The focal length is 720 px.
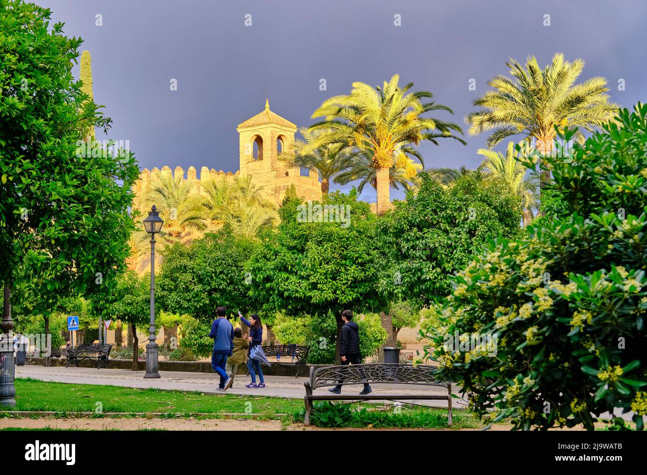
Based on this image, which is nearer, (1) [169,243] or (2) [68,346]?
(2) [68,346]

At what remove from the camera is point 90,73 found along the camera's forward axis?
4238 cm

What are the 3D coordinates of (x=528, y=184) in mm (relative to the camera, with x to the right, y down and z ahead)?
(10649, -2782, 37469)

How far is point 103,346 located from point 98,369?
217 centimetres

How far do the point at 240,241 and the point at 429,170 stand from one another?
52.4 ft

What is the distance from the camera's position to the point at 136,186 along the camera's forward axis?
77.0m

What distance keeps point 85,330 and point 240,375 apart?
28665mm

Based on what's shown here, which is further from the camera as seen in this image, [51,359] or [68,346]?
[68,346]

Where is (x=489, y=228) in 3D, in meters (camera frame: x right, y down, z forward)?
(4.52, -0.24, 19.58)

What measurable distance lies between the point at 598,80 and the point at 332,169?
54.5ft

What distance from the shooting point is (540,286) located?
4.59 m

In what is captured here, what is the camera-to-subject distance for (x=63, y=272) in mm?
11914

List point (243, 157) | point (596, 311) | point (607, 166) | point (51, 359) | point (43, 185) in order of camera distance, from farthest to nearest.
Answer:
point (243, 157) → point (51, 359) → point (43, 185) → point (607, 166) → point (596, 311)

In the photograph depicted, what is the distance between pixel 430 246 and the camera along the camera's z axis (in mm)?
19781

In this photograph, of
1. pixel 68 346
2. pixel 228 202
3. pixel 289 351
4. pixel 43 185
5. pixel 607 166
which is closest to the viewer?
pixel 607 166

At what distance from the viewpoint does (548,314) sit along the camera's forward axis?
14.1 feet

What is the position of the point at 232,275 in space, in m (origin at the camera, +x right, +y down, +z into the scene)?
(-3.16, 1.32, 24.92)

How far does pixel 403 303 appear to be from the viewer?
121 feet

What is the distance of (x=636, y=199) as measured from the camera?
4.63 metres

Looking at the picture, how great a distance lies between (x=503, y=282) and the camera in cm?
477

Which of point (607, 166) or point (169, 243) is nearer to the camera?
point (607, 166)

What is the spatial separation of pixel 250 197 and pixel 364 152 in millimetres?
18488

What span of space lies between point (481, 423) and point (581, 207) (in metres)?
5.71
